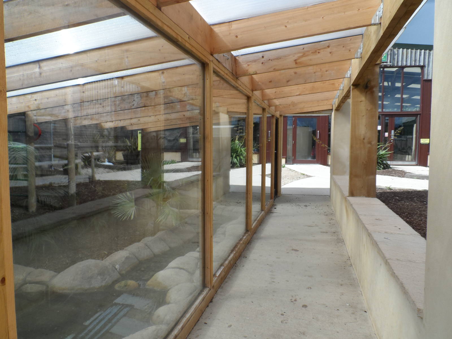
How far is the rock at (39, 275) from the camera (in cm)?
308.6
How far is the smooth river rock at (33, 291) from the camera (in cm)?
291.7
